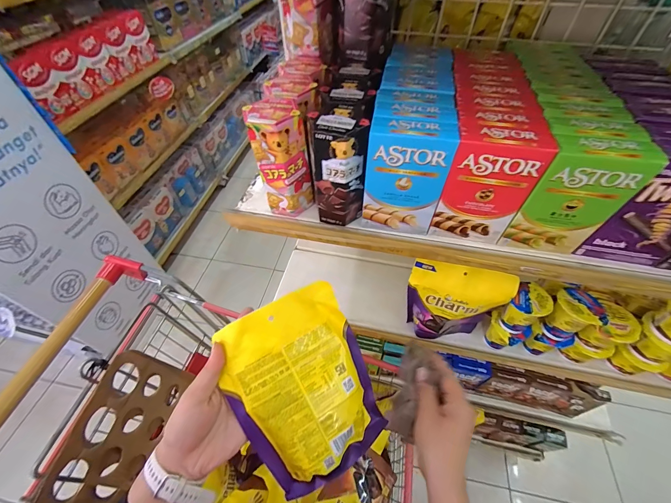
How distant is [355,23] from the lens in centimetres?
38.6

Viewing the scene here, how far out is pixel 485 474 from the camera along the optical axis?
111.7 cm

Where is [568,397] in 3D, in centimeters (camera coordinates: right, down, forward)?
(55.8, 35.0, 70.9)

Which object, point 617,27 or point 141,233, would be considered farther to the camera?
point 141,233

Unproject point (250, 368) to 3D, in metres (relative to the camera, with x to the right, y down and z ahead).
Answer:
(-0.090, 0.125, 0.316)

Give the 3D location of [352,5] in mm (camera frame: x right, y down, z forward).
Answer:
(21, -310, 373)

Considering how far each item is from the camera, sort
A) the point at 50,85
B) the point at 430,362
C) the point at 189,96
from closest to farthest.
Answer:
the point at 430,362 < the point at 50,85 < the point at 189,96

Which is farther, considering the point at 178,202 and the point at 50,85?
the point at 178,202

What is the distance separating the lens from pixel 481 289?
0.478 metres

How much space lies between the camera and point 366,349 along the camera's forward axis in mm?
763

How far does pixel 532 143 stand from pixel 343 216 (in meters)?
0.213

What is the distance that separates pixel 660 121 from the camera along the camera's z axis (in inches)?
11.34

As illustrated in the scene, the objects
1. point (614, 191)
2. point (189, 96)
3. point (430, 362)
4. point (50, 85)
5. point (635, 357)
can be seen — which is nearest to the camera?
point (614, 191)

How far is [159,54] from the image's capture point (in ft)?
4.821

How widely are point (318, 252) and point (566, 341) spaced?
0.523 m

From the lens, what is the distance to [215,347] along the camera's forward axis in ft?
1.026

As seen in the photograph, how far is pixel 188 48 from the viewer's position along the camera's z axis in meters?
1.624

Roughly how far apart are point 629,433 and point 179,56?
279.3 centimetres

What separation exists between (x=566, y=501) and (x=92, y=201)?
215.7 centimetres

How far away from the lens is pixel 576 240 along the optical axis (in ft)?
1.127

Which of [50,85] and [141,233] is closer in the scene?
[50,85]

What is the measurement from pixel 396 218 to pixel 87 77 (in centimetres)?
144.9

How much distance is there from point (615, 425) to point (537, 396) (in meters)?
1.004
